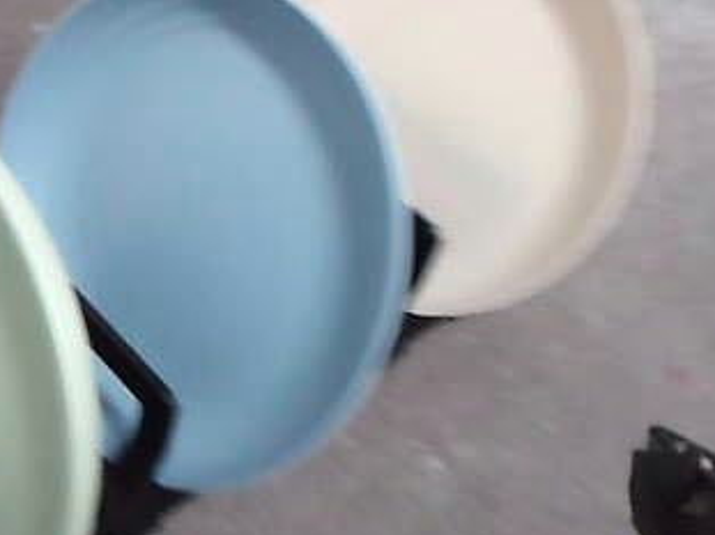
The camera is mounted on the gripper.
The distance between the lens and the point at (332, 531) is 446 mm.
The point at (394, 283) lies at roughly 359 mm from the camera.
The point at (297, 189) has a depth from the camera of 394 mm.
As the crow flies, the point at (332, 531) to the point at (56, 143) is 204 mm.
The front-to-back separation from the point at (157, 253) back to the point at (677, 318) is 163 mm.
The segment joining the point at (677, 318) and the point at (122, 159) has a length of 324 mm.
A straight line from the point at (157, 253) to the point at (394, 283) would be 117 mm long.
